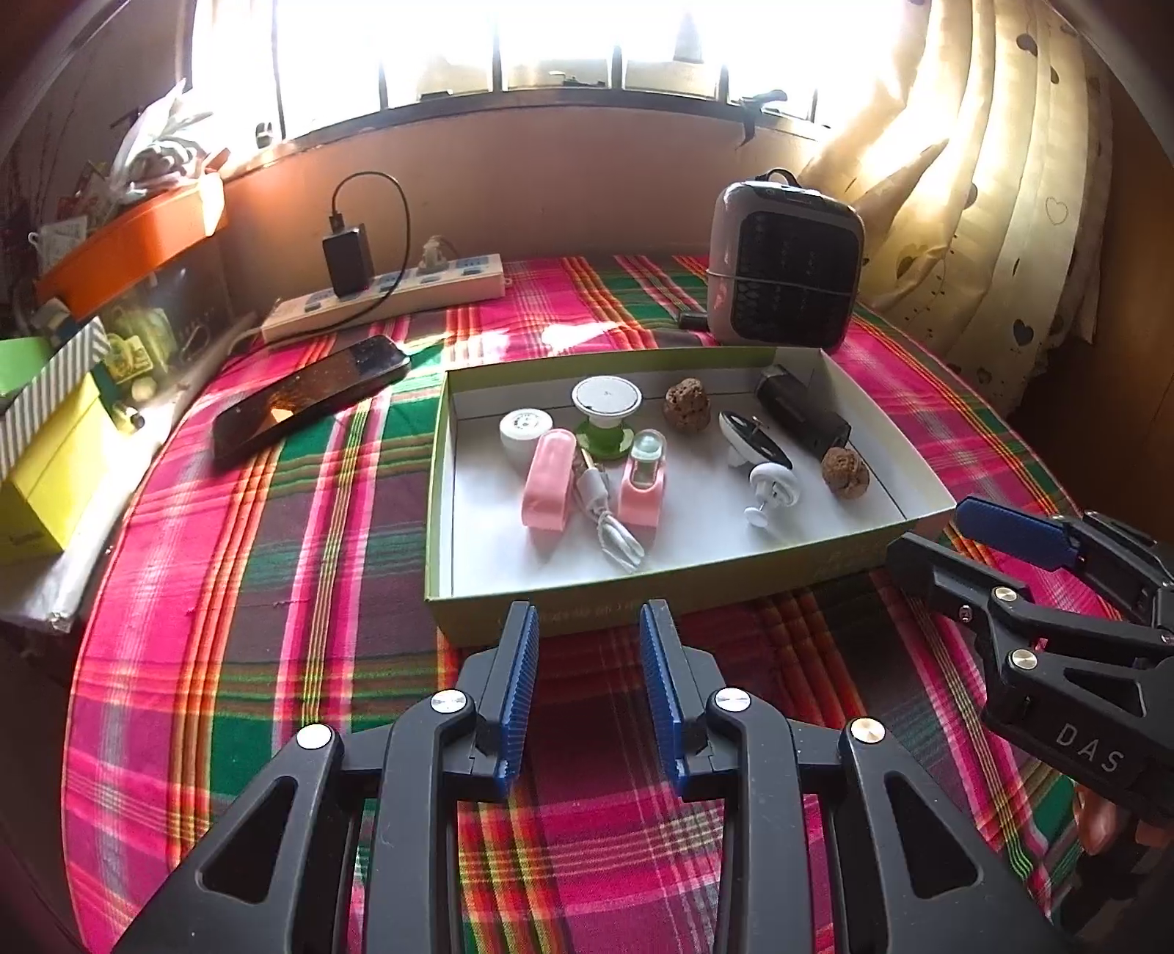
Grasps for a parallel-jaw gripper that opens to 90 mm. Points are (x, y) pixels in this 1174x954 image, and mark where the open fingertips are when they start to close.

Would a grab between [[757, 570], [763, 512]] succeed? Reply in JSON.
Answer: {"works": false, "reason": "finger_hits_object"}

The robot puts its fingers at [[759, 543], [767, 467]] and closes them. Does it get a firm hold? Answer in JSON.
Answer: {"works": true}

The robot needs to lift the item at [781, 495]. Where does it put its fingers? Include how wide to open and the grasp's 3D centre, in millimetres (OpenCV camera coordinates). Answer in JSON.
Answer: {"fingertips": [[715, 480], [820, 522]], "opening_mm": 57, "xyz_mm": [89, 1, 209]}

